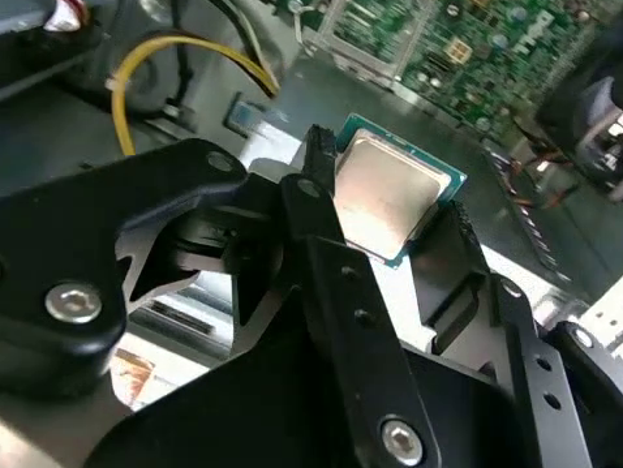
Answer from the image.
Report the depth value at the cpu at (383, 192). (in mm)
roughly 146 mm
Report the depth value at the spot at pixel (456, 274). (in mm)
roughly 128 mm
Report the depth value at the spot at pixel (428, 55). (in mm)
roughly 292 mm
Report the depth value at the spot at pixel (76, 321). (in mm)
roughly 65 mm
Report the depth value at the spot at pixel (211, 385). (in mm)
roughly 68 mm
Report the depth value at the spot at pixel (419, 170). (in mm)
roughly 141 mm
